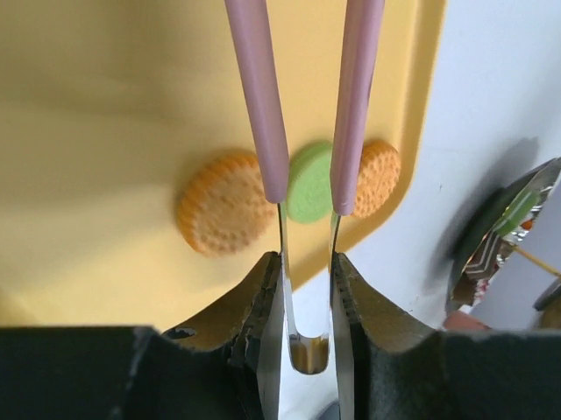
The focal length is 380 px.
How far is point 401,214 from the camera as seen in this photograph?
12.44 inches

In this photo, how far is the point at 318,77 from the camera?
0.171 m

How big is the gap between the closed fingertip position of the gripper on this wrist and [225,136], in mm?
60

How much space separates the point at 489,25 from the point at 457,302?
1.107 feet

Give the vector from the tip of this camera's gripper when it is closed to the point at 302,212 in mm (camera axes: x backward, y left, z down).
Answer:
(-49, 0, -19)

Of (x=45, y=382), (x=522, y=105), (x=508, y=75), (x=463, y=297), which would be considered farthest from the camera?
(x=463, y=297)

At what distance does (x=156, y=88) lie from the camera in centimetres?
12.9

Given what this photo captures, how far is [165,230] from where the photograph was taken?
6.39 inches

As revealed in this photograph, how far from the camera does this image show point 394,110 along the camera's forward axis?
0.727 ft

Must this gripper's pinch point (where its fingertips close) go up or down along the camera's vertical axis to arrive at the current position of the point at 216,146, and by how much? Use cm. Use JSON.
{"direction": "up", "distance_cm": 4.5}

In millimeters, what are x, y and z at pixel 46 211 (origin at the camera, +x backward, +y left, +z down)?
(-128, 74, 0)

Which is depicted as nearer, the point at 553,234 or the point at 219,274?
the point at 219,274

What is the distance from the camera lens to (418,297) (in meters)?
0.494

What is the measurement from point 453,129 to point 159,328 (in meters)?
0.254

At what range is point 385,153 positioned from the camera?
0.724ft

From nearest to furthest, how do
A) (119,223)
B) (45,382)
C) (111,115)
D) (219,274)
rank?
(45,382), (111,115), (119,223), (219,274)

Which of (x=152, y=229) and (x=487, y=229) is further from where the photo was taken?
(x=487, y=229)

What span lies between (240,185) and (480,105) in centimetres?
24.4

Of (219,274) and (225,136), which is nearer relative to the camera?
(225,136)

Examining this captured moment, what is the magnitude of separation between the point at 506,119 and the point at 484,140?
0.116 feet

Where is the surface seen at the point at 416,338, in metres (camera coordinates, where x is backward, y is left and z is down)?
(-0.067, -0.025, 0.023)

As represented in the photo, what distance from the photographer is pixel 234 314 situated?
0.085 meters

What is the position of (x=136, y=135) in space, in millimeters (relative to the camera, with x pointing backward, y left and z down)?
(-133, 49, -25)

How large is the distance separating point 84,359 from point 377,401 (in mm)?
41

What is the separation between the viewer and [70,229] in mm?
136

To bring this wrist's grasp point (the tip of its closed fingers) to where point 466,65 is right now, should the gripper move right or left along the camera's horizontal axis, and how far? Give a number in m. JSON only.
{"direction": "right", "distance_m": 0.119}

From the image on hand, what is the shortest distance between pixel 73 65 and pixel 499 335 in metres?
0.122
